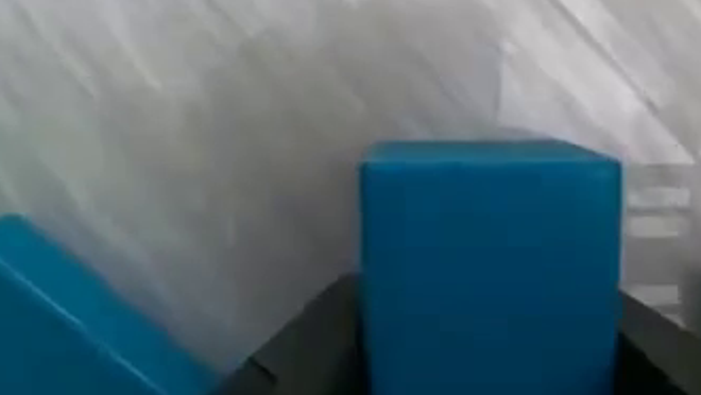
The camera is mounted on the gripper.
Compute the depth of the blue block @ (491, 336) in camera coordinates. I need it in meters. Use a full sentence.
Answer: Relative to the camera, the blue block @ (491, 336) sits at a depth of 0.08 m.
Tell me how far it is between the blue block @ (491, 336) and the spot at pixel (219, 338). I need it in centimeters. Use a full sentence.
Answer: In the real scene, the blue block @ (491, 336) and the spot at pixel (219, 338) are separated by 5 cm, point to point.
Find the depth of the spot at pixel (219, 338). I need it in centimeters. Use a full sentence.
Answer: The spot at pixel (219, 338) lies at roughly 11 cm from the camera.
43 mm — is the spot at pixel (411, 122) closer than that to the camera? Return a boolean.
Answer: False
